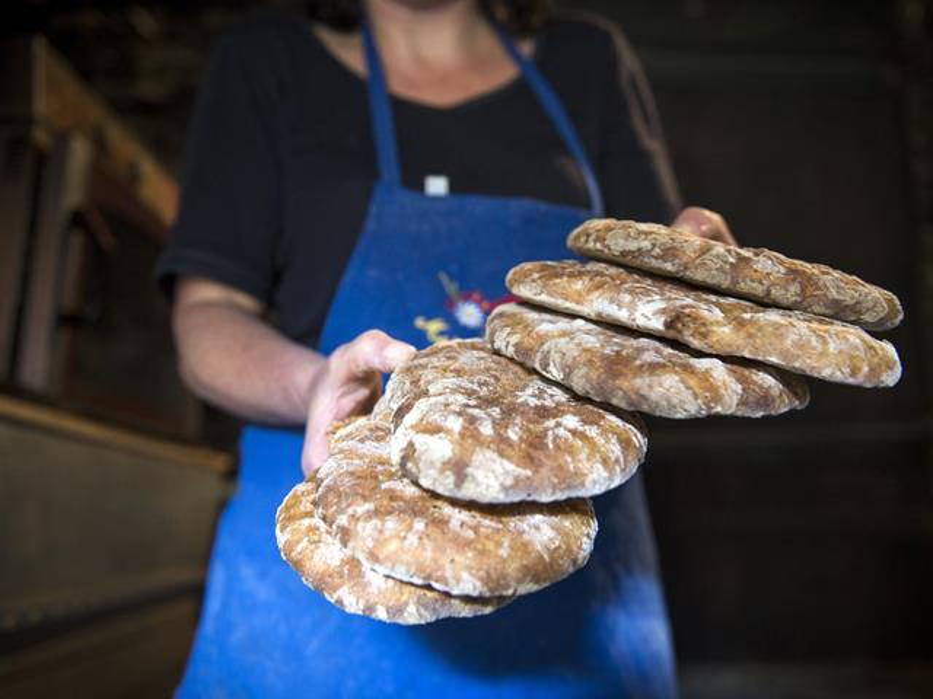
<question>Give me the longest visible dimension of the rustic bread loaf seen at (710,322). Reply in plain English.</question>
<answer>The estimated length of the rustic bread loaf seen at (710,322) is 20.0 centimeters.</answer>
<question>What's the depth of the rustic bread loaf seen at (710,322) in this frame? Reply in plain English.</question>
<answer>Along the camera's viewing axis, the rustic bread loaf seen at (710,322) is 55.7 centimeters out.</answer>
